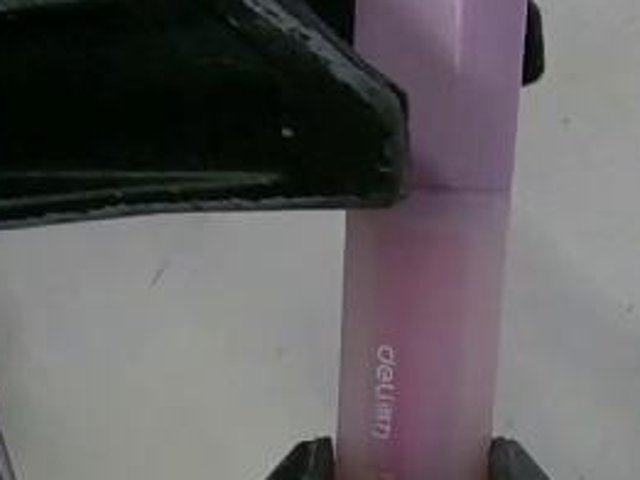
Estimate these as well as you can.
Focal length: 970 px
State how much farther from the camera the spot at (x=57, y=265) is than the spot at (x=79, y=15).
It's 16.1 inches farther away.
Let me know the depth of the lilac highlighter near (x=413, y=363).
I'd estimate 5.1 inches.
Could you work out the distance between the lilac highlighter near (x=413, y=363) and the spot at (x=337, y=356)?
About 9.6 inches apart.
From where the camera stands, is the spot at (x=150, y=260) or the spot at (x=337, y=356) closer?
Should be the spot at (x=337, y=356).
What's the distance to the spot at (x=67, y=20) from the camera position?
I'd estimate 4.2 inches.
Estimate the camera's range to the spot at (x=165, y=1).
Somewhere near 4.0 inches.
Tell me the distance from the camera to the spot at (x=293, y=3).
Depth: 4.1 inches.
